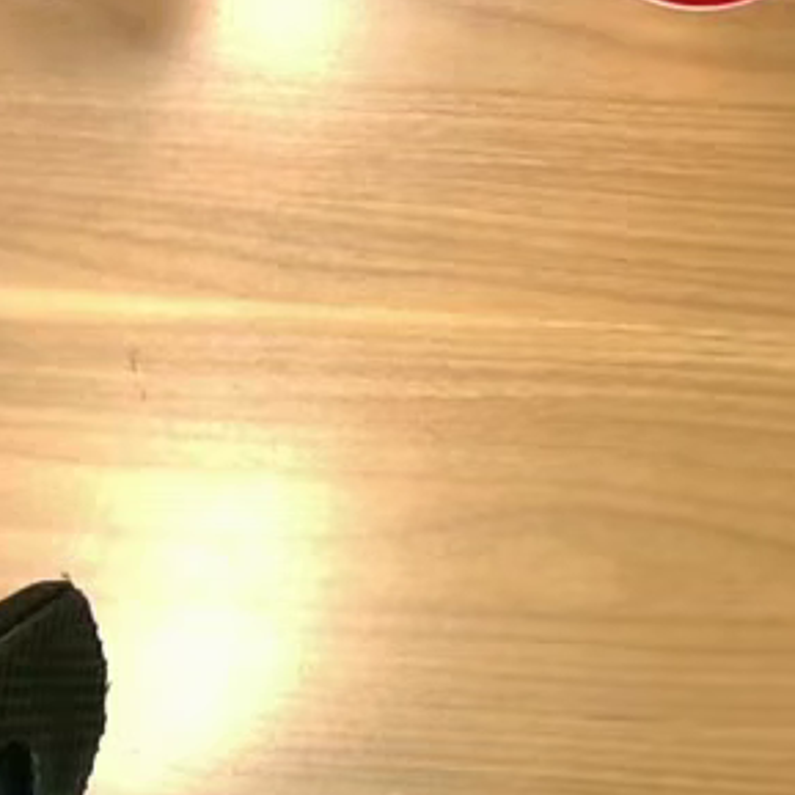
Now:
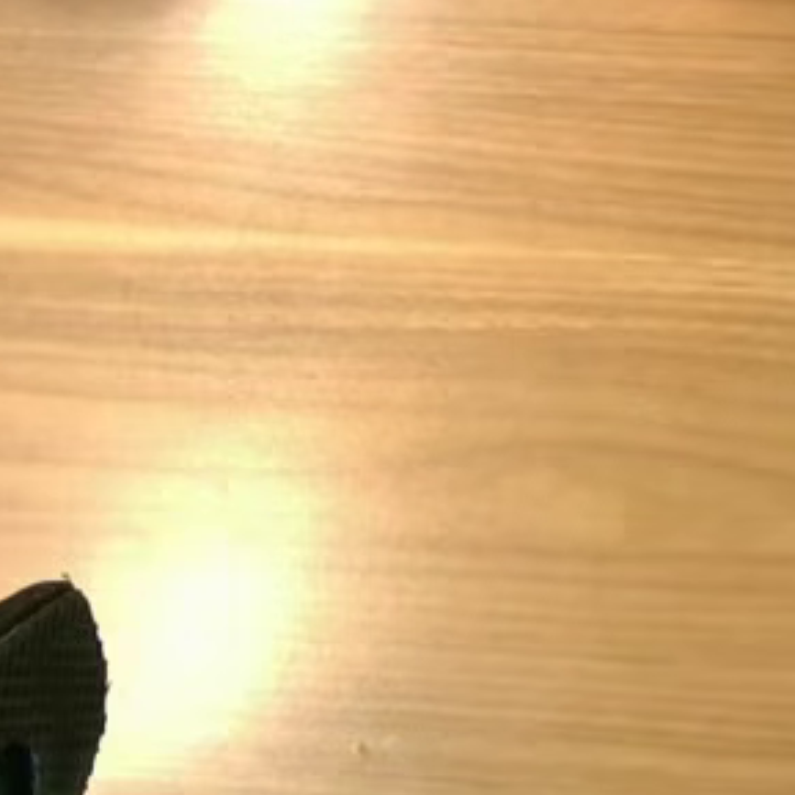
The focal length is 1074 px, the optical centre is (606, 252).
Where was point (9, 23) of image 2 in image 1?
[10, 91]
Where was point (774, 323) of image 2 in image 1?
[761, 392]
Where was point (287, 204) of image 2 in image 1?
[287, 274]
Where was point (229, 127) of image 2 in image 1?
[229, 197]
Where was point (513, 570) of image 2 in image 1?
[510, 633]
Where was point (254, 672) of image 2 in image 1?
[265, 730]
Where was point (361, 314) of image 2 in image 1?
[361, 383]
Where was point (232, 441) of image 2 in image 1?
[238, 507]
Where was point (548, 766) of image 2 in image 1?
out of view
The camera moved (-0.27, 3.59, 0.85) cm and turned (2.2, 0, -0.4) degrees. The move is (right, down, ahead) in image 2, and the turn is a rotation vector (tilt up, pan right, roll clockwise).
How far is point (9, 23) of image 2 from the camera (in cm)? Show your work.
Match in image 1: (10, 91)
Lens distortion: too large to triangulate
Depth by eye ≈ 37.0 cm
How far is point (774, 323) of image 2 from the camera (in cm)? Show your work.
Match in image 1: (761, 392)
Lens distortion: small
Without the rotation = (761, 392) rotated by (-2.2, 0, 0.4) degrees = (761, 435)
Parallax in y = 435 − 323 = 112 px
Pixels from centre = 435 − 252 = 183 px
Depth = (focal length × move down − pixels from centre × move ahead) ÷ parallax = (1074 × 3.59 − 183 × 0.85) ÷ 112 = (3855.66 − 155.55) ÷ 112 = 3700.11 ÷ 112 = 33.0 cm
